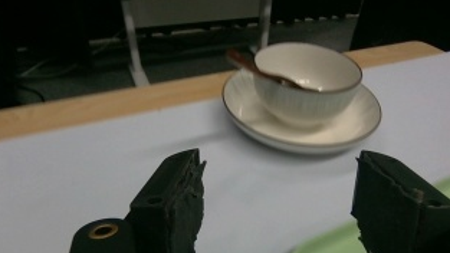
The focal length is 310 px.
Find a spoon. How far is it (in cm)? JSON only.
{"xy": [253, 68], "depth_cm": 31.5}
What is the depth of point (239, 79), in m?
0.388
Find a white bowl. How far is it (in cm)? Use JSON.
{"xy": [318, 66], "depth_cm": 36.8}
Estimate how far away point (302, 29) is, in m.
2.304
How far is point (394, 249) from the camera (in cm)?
8.1
